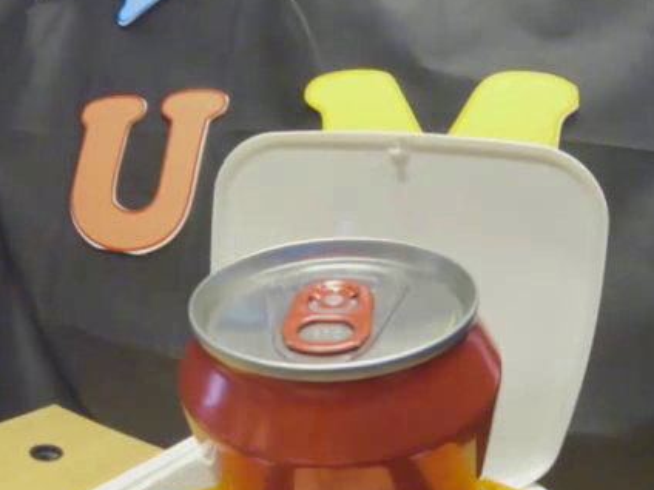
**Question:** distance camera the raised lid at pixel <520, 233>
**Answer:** It's about 202 mm away.

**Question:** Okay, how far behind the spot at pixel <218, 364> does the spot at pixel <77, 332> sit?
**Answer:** It's 715 mm deeper.

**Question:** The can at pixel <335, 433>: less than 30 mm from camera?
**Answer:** No.

